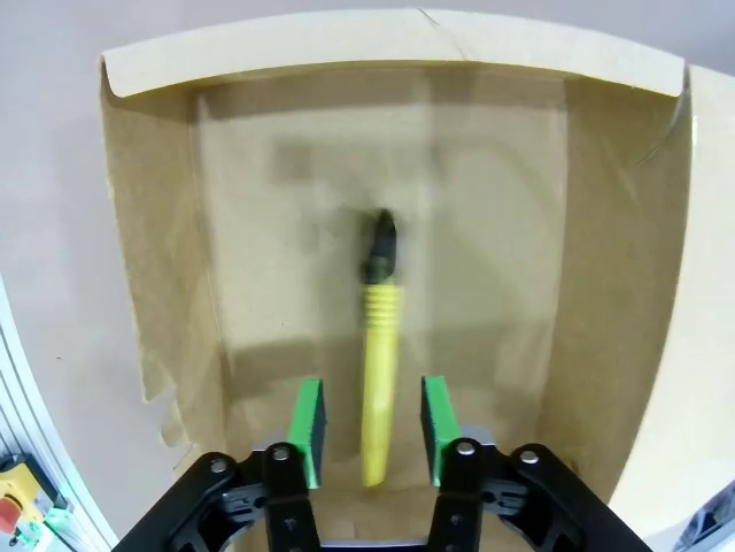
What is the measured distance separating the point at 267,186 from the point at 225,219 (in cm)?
2.5

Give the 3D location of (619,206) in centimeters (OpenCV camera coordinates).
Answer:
(10.7, -3.3, 15.3)

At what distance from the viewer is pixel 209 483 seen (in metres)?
0.093

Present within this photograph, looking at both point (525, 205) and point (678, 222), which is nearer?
point (678, 222)

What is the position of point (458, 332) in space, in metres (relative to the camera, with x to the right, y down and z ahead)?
(0.048, 0.026, 0.214)

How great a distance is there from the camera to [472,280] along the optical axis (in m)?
0.205

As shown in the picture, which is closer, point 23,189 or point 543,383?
point 23,189

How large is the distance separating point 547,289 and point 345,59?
16.7 centimetres

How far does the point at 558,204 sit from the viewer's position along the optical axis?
19.6 cm

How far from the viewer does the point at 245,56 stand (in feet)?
0.287

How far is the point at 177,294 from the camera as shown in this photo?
14.3 cm

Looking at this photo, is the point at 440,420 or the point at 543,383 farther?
the point at 543,383

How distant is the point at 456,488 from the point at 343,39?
0.363ft

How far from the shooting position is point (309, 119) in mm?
174

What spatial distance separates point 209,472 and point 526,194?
181 mm

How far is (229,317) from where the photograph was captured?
19.9 cm

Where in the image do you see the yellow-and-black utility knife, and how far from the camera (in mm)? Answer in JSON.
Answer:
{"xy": [379, 346], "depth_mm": 185}

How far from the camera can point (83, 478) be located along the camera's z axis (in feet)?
0.744
